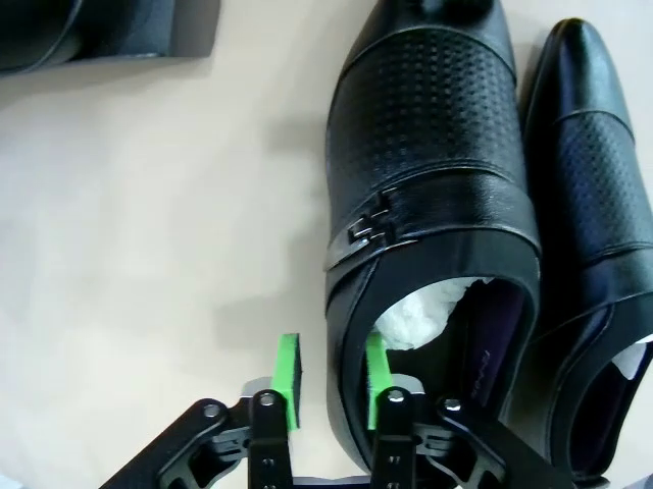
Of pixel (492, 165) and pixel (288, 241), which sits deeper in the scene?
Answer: Pixel (288, 241) is more distant.
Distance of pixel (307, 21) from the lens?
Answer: Somewhere near 6.9 in.
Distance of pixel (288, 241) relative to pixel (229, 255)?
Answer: My estimate is 1.3 in.
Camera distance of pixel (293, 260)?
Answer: It's roughly 8.0 in from the lens.
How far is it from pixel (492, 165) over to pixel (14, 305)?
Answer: Best guess: 12.1 in.
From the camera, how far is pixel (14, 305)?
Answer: Somewhere near 7.9 in.
